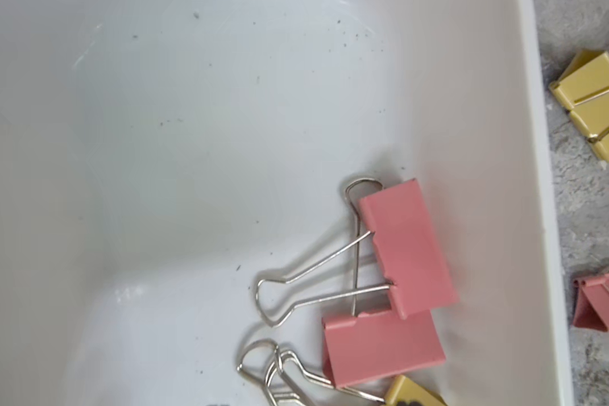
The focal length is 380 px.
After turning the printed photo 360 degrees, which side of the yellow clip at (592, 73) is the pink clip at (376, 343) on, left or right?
Left
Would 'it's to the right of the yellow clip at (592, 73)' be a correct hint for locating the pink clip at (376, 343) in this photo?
No
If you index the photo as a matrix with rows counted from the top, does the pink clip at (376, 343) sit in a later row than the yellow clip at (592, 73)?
Yes
